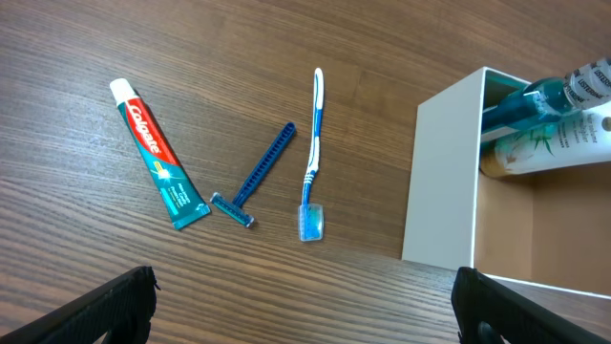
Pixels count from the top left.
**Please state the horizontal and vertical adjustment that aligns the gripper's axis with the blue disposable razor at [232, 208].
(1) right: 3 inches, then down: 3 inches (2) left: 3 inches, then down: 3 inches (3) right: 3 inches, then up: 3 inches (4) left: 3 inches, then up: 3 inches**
(2) left: 3 inches, then down: 3 inches

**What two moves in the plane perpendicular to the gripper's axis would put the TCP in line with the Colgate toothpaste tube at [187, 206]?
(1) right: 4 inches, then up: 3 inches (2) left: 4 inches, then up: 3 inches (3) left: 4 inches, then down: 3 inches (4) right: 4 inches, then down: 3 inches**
(3) left: 4 inches, then down: 3 inches

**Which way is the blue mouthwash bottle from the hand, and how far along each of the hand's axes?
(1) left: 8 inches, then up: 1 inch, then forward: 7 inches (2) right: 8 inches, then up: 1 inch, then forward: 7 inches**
(2) right: 8 inches, then up: 1 inch, then forward: 7 inches

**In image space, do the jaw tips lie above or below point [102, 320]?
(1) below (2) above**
(2) above

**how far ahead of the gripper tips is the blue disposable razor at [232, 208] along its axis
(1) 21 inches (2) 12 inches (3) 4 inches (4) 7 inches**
(4) 7 inches

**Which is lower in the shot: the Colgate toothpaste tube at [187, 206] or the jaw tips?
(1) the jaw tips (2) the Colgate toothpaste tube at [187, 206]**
(1) the jaw tips

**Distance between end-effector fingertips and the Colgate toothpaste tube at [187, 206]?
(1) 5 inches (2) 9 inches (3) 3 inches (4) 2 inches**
(2) 9 inches

